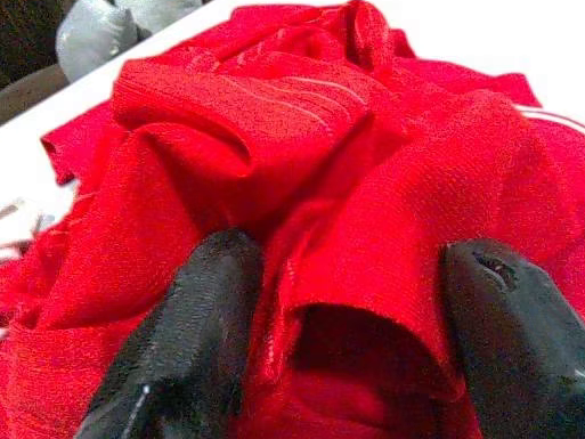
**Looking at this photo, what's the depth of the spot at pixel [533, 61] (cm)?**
About 23.9 cm from the camera.

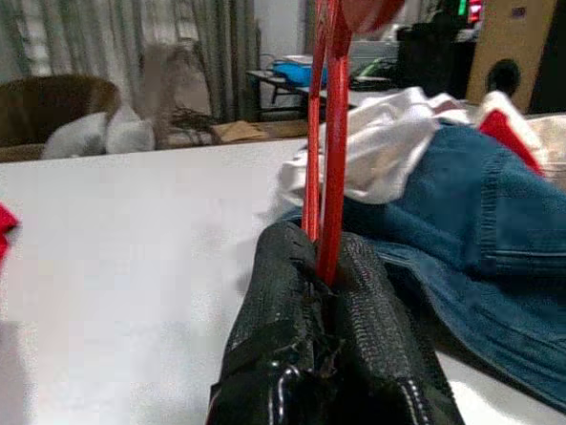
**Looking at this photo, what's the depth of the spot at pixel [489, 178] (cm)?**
About 28.2 cm from the camera.

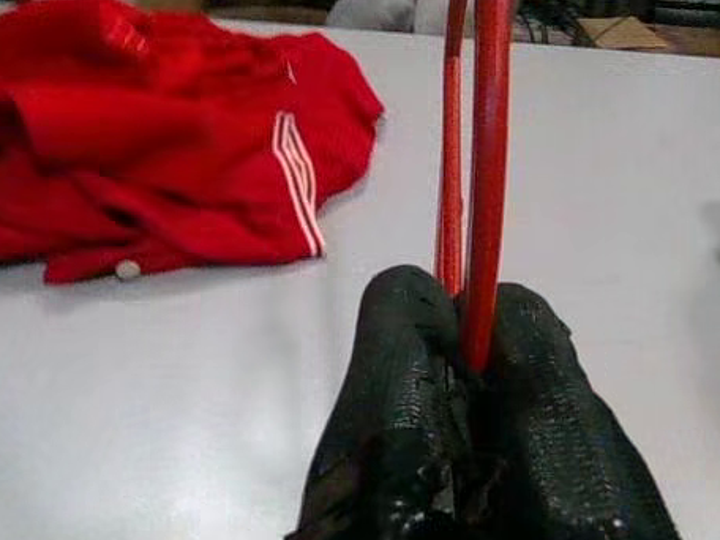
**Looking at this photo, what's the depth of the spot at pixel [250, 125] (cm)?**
About 37.1 cm from the camera.

